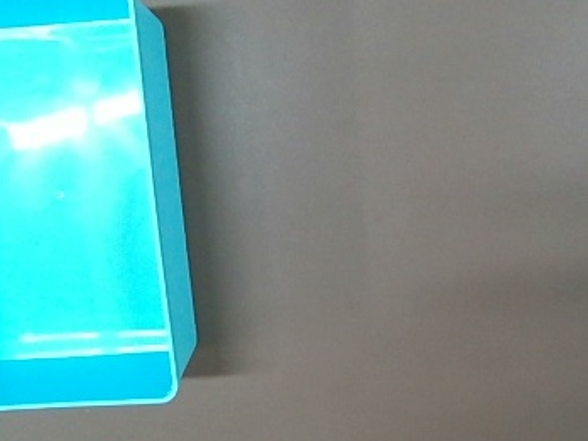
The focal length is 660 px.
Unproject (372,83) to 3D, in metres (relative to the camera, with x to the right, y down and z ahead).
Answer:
(0.069, -0.119, 0.573)

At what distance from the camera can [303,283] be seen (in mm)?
604

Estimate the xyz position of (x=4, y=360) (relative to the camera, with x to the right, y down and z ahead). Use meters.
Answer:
(-0.271, 0.133, 0.643)

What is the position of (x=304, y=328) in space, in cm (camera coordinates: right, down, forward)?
(1.1, 10.1, 60.9)

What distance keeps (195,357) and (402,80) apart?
0.32m

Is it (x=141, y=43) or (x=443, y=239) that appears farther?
(x=443, y=239)

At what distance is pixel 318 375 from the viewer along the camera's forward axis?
614mm

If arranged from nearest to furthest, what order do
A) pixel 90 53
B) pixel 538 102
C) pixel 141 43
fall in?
pixel 141 43 < pixel 538 102 < pixel 90 53

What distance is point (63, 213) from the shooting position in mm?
620

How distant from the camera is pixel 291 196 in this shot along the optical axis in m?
0.59

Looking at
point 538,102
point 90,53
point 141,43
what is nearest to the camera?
point 141,43

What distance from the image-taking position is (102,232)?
2.029 feet

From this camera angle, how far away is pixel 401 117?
57.4cm

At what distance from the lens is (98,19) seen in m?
0.59

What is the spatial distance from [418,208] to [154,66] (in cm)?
25.1

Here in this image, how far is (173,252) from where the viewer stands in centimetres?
55.9

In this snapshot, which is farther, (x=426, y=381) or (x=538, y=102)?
(x=426, y=381)

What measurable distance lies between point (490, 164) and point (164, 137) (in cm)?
28.1

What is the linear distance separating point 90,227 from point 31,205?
0.185ft

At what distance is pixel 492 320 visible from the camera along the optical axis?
588mm

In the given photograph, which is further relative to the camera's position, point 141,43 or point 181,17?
point 181,17

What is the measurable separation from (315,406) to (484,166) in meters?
0.27

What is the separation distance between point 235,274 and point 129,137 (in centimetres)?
15.4
